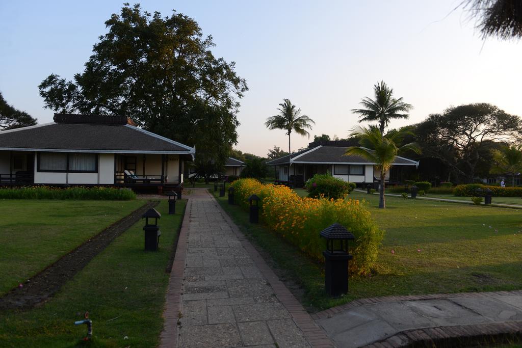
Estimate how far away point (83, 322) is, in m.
3.87
